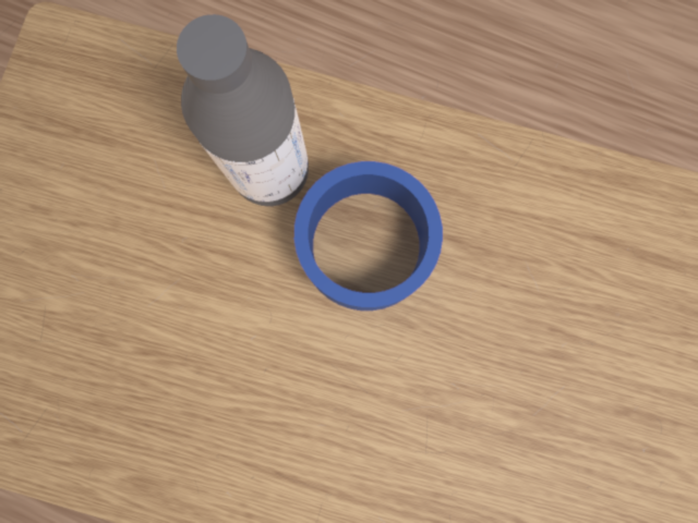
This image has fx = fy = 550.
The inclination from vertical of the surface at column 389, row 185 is 0 deg.
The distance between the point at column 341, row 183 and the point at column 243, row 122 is 10 cm.
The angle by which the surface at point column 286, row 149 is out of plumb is 0 deg.
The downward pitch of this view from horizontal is 82 deg.
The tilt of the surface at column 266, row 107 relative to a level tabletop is 65 deg.
